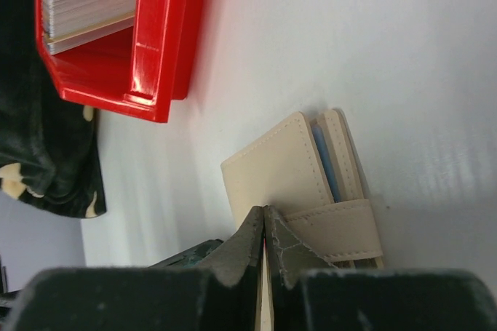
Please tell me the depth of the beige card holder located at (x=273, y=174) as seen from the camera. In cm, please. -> 14
